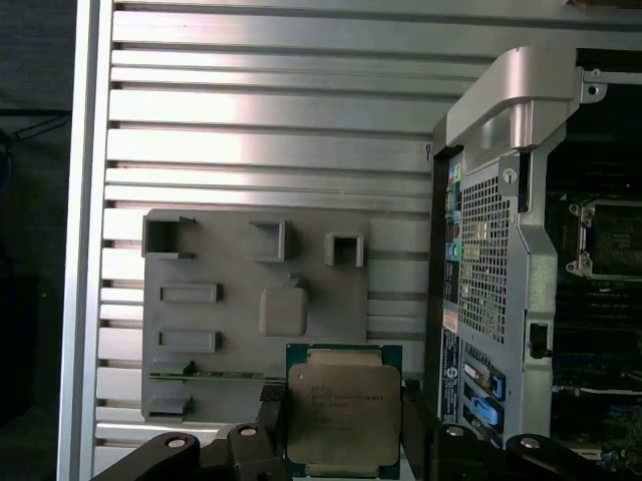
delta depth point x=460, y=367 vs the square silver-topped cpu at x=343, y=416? approximately 8.7 inches
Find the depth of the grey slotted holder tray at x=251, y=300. approximately 15.3 inches
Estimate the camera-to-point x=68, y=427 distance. approximately 15.5 inches
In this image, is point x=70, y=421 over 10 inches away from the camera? yes
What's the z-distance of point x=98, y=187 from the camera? approximately 15.6 inches
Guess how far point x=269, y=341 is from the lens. approximately 15.3 inches
